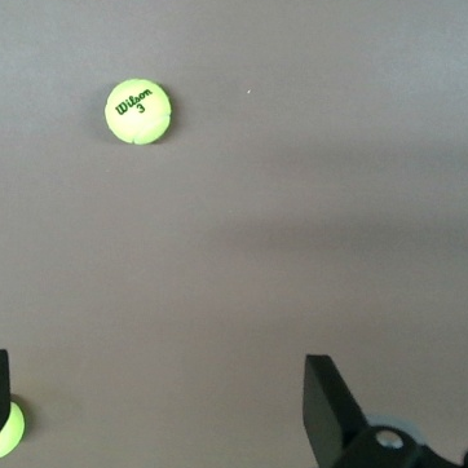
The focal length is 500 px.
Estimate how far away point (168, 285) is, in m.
0.596
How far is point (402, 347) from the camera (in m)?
0.605
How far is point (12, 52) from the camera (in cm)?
55.4
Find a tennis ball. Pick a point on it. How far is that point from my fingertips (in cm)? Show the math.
Where the fingertips would meet: at (157, 382), depth ≈ 16.4 cm
Tennis ball: at (137, 110), depth ≈ 50.1 cm
Ahead = object depth - fingertip depth = 50.1 - 16.4 = 33.7 cm
Right of the fingertips ≈ -4.1 cm
Down from the fingertips ≈ -14.5 cm
Straight-line distance = √(ahead² + right² + down²) = √(33.7² + (-4.1)² + (-14.5)²) = 36.9 cm
